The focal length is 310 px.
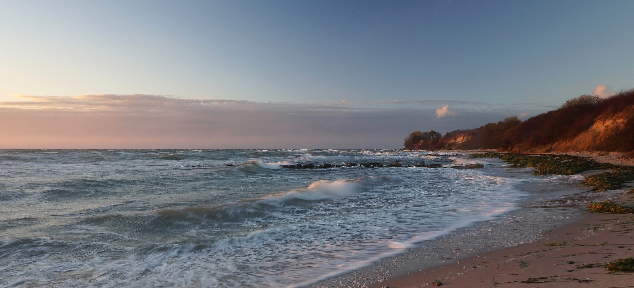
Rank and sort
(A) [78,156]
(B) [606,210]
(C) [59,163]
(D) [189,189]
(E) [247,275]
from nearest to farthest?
(E) [247,275], (B) [606,210], (D) [189,189], (C) [59,163], (A) [78,156]

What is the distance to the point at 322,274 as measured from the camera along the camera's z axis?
378 centimetres

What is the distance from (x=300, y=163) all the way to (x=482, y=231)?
2813 cm

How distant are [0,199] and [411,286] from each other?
1231cm

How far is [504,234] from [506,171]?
49.9 feet

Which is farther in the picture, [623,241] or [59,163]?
[59,163]

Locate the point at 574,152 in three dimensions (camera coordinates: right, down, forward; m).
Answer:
(22.48, 0.78, 26.86)

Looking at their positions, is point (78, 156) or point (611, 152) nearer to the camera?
point (611, 152)

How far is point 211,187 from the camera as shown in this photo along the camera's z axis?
1310 centimetres

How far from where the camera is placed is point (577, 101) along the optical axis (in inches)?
1268

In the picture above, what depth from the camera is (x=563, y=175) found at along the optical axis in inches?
521

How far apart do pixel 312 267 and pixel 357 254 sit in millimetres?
798

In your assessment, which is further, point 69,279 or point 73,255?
point 73,255

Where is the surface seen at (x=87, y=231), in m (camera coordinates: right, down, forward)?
(-4.46, 1.70, 5.96)

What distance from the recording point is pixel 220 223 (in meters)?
6.80

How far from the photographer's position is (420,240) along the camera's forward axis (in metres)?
5.09

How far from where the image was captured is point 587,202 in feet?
23.7

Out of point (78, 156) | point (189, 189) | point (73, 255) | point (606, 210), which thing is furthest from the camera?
point (78, 156)

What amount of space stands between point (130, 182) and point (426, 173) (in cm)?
1628

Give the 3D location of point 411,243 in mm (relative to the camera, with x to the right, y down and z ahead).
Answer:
(1524, 1599, 4953)

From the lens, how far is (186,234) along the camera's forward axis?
5.87 metres

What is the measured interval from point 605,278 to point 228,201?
27.1 feet

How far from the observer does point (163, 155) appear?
156 ft
